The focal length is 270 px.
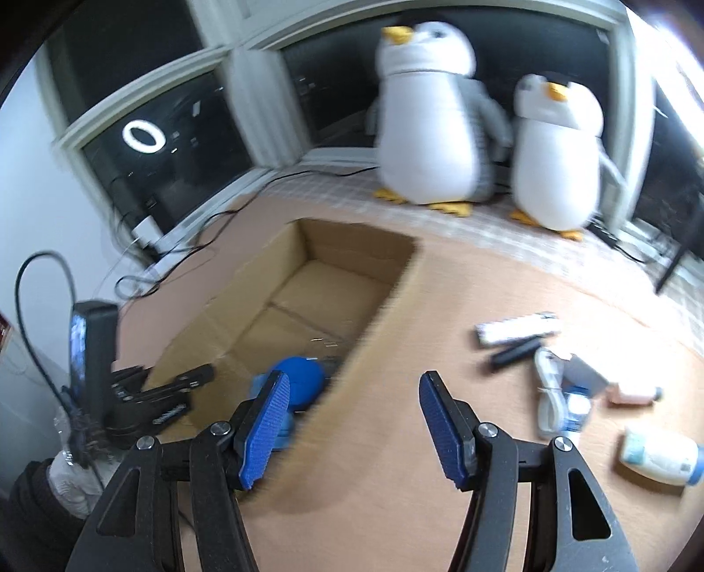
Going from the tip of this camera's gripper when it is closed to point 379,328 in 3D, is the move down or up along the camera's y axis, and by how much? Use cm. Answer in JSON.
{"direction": "up", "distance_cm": 2.1}

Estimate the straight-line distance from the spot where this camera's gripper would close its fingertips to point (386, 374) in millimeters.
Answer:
104

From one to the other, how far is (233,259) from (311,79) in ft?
1.44

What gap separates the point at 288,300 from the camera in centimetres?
30.4

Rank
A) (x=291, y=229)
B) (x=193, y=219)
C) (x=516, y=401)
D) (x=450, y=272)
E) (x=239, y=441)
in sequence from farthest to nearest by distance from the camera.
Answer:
(x=193, y=219), (x=291, y=229), (x=450, y=272), (x=516, y=401), (x=239, y=441)

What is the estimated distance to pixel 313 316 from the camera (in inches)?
11.04

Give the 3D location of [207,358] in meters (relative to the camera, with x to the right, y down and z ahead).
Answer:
(-0.160, 0.058, 0.263)

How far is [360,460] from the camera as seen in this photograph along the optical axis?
18.7 cm

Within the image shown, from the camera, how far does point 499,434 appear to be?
0.07m

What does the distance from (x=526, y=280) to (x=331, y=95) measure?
0.53 meters

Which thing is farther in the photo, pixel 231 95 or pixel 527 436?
pixel 231 95

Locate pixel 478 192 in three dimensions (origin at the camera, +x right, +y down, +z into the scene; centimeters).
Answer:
(17.2, -15.6, 32.2)

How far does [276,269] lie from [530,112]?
0.36 metres

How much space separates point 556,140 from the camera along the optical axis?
0.649 feet

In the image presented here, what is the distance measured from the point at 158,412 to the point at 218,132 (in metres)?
0.63

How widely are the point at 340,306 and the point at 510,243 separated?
0.728 ft

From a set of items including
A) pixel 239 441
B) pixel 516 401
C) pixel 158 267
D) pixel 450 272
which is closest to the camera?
pixel 239 441

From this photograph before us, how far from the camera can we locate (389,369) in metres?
0.23

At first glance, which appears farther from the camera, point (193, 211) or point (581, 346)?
point (193, 211)

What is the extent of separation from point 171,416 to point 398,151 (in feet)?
1.29

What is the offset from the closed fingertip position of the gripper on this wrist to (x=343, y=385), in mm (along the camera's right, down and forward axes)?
(-8, 14, 38)

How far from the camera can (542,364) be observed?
0.18 m

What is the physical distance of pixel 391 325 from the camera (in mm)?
205

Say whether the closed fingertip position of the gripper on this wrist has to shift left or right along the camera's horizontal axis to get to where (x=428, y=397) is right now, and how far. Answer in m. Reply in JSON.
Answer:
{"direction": "right", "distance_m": 0.028}

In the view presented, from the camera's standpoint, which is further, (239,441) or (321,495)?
(321,495)

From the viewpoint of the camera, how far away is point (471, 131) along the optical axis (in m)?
0.27

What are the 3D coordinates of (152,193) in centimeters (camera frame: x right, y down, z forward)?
(-42.2, -23.6, 42.0)
